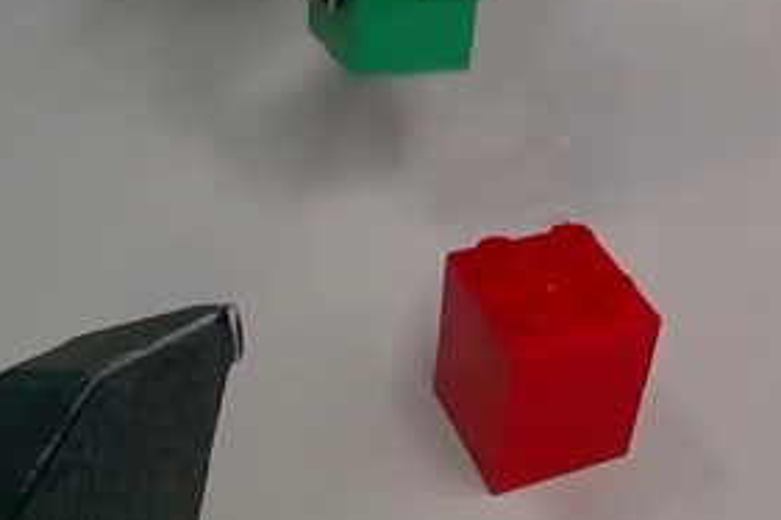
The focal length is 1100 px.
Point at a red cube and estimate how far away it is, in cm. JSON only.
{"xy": [548, 332], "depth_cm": 18.4}
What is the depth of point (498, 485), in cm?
20.1
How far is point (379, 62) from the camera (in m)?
0.257
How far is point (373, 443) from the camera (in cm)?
20.8
